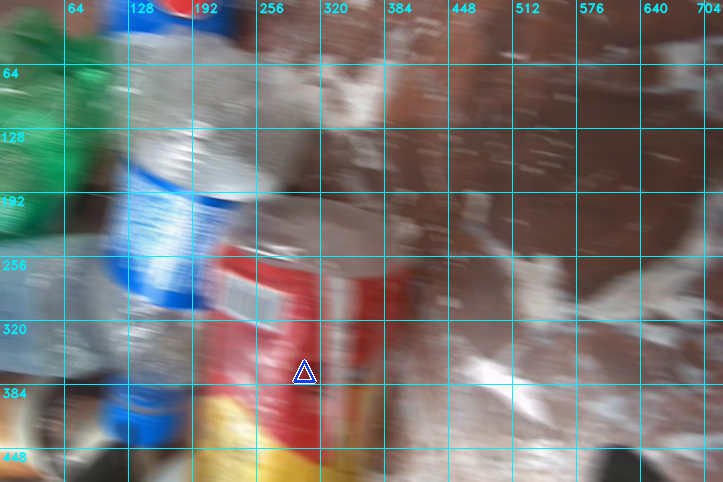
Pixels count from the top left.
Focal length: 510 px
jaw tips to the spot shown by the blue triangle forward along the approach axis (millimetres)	46
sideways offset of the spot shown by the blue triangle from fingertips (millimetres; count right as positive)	-14
